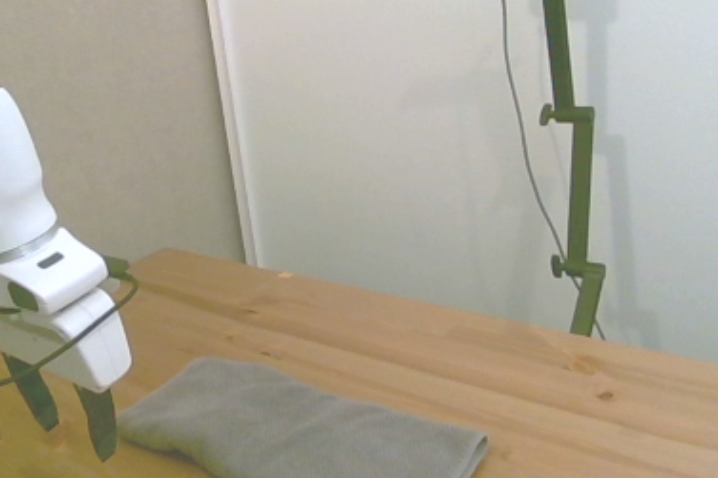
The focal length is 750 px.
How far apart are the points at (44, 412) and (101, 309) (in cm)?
19.2
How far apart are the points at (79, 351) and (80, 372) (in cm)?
3.2
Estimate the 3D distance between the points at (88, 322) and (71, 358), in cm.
4.5
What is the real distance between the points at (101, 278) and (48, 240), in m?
0.056
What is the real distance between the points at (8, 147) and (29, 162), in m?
0.024
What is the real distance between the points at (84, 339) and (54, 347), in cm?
5.4
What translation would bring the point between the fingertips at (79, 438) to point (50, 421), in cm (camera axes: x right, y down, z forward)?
-3.3, -0.9, 2.1
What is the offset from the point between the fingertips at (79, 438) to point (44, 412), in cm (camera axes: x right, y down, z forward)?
-3.7, -2.0, 1.5
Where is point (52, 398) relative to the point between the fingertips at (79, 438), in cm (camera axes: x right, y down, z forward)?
-3.1, -3.1, 2.1
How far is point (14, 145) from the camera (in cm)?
59.1
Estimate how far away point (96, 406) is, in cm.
65.2
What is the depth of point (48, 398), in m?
0.730
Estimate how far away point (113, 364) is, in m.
0.609
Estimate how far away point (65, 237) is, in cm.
63.8
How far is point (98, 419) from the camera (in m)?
0.658
